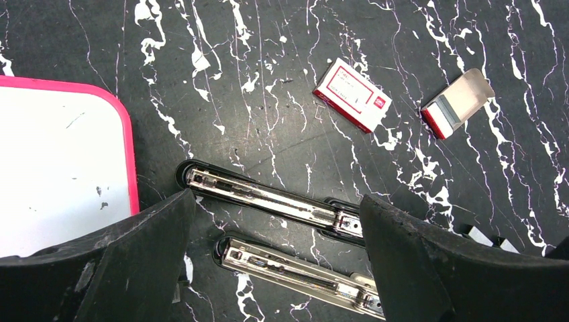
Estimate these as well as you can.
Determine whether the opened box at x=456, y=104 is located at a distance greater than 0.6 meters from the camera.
no
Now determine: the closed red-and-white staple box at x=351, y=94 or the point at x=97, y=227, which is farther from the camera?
The closed red-and-white staple box at x=351, y=94 is further away.
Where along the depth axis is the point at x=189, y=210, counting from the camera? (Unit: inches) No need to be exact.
Close to 6 inches.
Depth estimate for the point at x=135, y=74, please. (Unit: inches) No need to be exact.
It's roughly 10 inches from the lens.
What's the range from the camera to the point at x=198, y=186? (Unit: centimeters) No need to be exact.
Looks like 23 centimeters.
